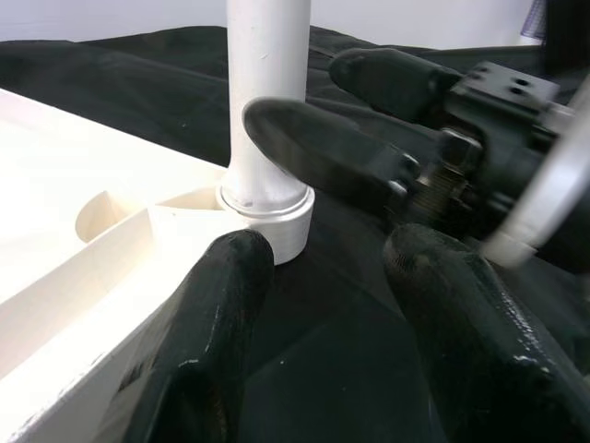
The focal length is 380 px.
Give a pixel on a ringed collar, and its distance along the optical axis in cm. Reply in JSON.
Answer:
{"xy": [266, 216], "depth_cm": 18.9}

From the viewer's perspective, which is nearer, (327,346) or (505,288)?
(505,288)

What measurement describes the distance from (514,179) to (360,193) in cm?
4.8

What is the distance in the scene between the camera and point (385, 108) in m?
0.17

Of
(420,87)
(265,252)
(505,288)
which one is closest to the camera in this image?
(505,288)

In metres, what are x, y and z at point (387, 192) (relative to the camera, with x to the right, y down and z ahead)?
(0.026, -0.008, 0.108)

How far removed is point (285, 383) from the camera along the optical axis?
0.17 meters

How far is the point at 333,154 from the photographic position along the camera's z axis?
10.9 cm

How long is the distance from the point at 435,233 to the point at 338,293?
13.6cm

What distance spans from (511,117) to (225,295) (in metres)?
0.11

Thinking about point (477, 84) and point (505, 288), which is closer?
point (505, 288)

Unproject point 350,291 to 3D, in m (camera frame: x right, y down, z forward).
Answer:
(0.031, 0.042, 0.217)

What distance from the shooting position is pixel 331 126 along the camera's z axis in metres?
0.11

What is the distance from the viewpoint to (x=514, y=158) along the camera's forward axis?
4.53 inches

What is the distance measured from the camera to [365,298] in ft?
0.70

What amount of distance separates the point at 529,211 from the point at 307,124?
68mm

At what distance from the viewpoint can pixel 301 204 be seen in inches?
7.80

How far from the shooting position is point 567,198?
98mm
